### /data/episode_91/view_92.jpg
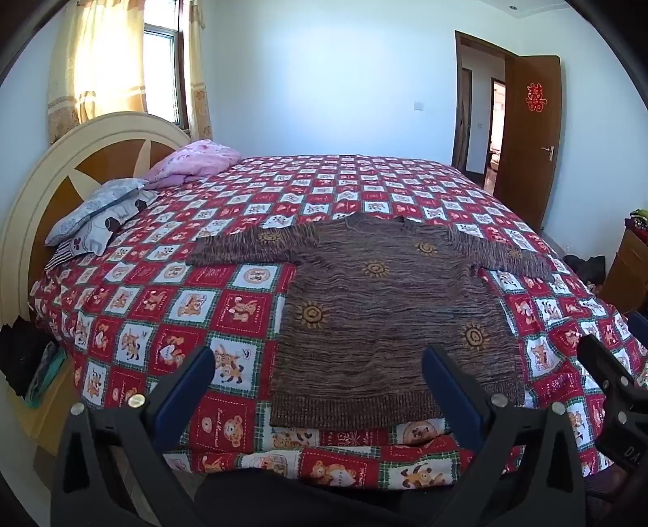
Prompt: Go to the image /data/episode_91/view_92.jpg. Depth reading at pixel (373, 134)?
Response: 215.4 cm

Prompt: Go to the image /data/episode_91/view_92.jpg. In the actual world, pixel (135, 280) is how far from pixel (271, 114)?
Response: 229.6 cm

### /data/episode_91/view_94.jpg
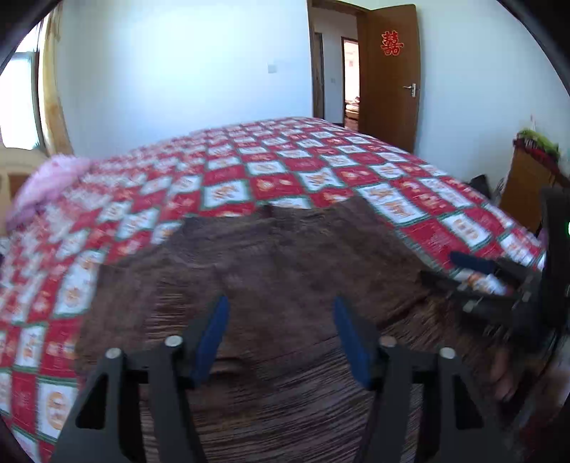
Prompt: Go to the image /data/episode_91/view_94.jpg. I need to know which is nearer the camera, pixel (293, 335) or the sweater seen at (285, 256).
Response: pixel (293, 335)

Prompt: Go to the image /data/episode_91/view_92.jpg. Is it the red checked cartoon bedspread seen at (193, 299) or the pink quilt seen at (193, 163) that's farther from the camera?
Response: the pink quilt

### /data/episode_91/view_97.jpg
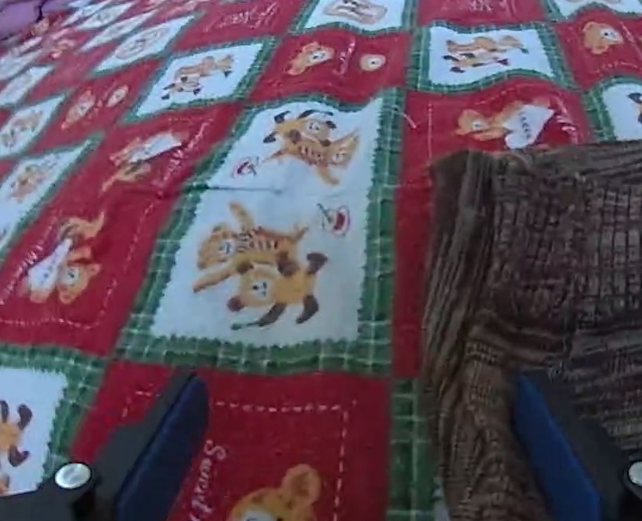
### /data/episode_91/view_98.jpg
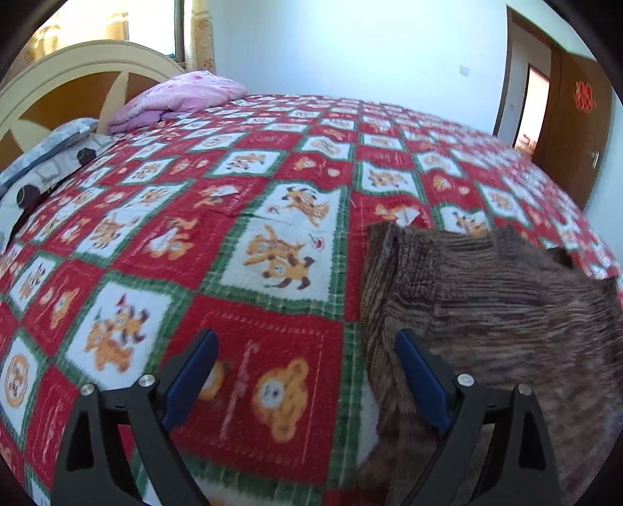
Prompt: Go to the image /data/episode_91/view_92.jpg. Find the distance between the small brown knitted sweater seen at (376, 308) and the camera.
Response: 39.4 cm

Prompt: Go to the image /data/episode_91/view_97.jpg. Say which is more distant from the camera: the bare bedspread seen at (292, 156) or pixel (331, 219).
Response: the bare bedspread seen at (292, 156)

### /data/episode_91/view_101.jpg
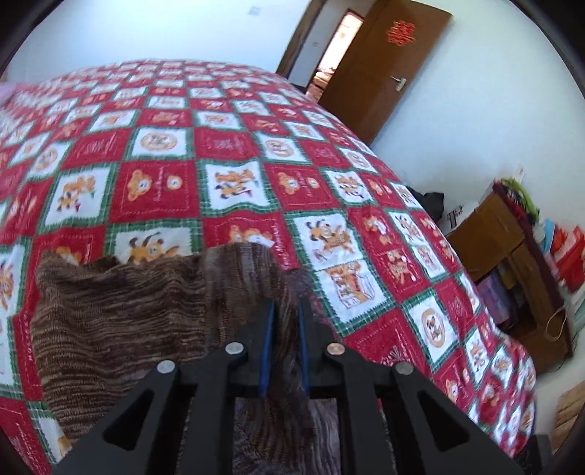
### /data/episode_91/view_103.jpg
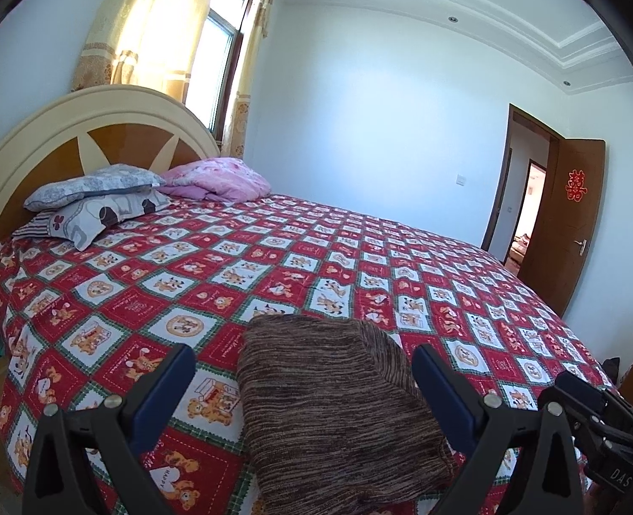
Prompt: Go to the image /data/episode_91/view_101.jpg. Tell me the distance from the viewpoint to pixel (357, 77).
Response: 179.4 cm

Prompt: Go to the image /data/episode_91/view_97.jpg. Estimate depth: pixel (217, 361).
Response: 14.7 cm

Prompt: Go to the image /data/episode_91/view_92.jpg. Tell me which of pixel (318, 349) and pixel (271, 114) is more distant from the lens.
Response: pixel (271, 114)

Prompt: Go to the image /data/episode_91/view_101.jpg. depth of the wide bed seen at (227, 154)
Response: 27.9 cm

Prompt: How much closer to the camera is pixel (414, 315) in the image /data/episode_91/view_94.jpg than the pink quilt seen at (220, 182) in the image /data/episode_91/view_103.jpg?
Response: 93.9 cm

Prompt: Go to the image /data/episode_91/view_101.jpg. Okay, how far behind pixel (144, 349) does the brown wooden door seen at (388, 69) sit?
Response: 136.0 cm

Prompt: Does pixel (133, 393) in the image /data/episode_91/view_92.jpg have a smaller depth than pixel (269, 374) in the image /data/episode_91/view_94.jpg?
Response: no

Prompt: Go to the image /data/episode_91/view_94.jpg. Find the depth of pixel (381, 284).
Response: 20.0 cm

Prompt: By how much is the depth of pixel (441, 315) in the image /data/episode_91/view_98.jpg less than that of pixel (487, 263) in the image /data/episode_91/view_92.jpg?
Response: 33.1 cm

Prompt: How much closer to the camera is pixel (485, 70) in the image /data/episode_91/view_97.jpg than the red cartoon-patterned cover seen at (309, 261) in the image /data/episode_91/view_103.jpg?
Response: 37.3 cm

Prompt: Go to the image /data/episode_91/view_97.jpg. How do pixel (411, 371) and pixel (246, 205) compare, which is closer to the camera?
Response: pixel (411, 371)

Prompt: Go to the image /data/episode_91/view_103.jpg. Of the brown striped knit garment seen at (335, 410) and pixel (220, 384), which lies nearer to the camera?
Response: the brown striped knit garment seen at (335, 410)

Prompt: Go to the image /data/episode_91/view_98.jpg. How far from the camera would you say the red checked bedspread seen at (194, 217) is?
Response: 19.8 cm

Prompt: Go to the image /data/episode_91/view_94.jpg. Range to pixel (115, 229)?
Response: 34.6 cm

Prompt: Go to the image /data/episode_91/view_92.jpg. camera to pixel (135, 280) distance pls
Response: 45.1 cm

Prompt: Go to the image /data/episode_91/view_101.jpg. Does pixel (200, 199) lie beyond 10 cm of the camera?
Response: yes

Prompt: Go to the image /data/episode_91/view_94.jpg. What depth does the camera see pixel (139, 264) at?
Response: 25.0 cm

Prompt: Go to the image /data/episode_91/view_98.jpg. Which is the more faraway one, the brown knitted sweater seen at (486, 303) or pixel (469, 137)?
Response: pixel (469, 137)

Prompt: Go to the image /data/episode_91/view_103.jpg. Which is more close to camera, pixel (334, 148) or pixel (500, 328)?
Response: pixel (500, 328)

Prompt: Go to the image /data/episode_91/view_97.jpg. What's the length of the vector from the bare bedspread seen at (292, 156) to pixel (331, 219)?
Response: 4.8 cm

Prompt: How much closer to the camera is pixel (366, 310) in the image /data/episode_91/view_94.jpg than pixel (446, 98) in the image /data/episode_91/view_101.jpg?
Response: 101.9 cm

